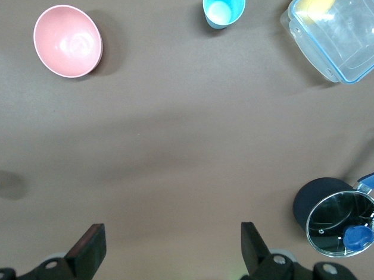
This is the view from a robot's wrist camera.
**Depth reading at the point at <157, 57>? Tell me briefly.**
Somewhere near 51.1 cm.

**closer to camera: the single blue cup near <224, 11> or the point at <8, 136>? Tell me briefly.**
The single blue cup near <224, 11> is closest.

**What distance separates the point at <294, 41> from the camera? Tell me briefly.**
49.5 cm, roughly.

